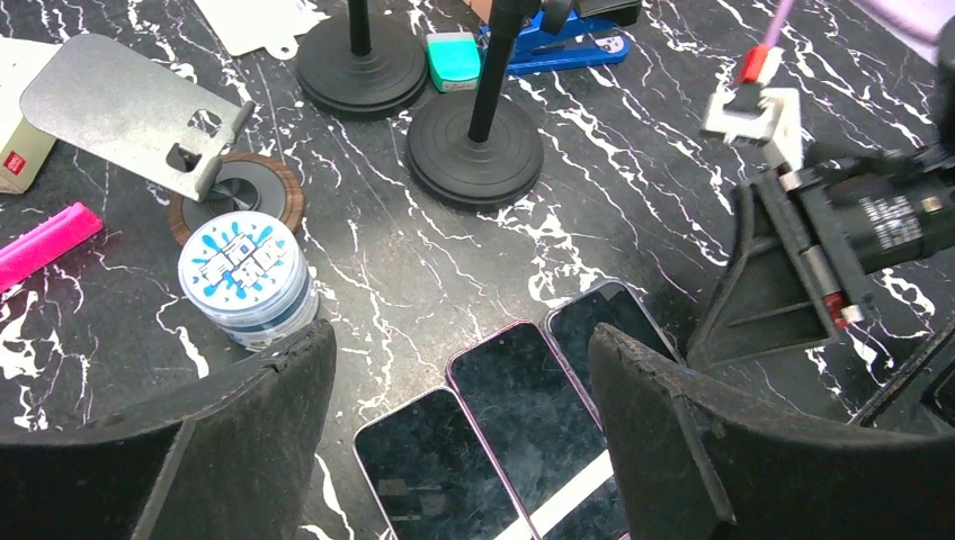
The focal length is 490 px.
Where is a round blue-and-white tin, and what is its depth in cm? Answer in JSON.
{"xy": [247, 281], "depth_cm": 26.3}
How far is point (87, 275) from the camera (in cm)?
32.4
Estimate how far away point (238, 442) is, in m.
0.086
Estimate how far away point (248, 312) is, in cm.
26.0
